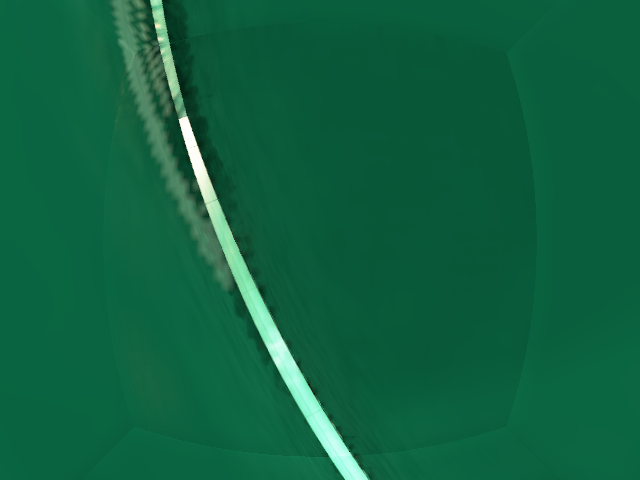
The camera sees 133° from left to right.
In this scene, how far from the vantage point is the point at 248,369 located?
0.214m

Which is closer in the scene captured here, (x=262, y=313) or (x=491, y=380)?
(x=491, y=380)

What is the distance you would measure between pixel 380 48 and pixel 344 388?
1.101ft

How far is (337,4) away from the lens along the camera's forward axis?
6.1 centimetres

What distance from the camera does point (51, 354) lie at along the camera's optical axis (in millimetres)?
21

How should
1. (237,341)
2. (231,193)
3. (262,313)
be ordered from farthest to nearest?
(262,313) > (231,193) > (237,341)

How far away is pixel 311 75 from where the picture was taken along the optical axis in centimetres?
9.3

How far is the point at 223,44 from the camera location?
18.5 centimetres

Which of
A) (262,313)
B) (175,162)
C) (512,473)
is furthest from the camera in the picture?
(262,313)

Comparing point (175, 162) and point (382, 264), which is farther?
point (175, 162)

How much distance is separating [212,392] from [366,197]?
9.2 centimetres

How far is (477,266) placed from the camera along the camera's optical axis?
0.200 feet

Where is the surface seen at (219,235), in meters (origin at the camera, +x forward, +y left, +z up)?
(1.354, 0.516, 0.023)

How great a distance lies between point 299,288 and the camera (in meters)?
0.283

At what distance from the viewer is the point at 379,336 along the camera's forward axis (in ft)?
0.451

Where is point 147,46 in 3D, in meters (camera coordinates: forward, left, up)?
(0.347, 0.316, 0.354)

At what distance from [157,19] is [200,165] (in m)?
1.160

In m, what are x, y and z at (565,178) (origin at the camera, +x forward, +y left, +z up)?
(0.033, -0.042, 0.010)

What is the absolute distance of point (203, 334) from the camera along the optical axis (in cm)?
12.2

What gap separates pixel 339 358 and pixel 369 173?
0.698ft

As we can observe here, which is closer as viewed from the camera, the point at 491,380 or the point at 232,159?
the point at 491,380

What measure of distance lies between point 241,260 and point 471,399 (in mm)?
1280
